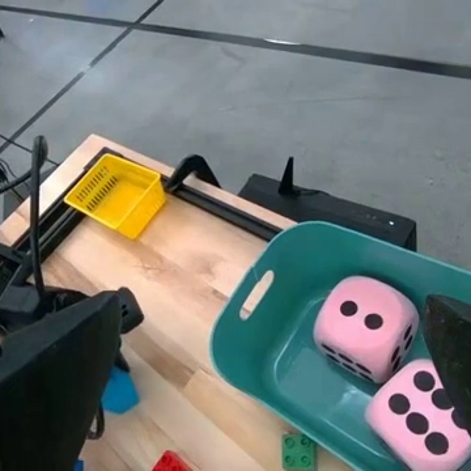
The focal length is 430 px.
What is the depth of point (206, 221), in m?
0.66
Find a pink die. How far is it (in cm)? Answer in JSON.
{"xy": [366, 322], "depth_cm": 40.7}
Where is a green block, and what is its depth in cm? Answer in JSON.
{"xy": [296, 445], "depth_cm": 43.0}
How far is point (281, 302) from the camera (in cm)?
48.8
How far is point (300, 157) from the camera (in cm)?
188.7
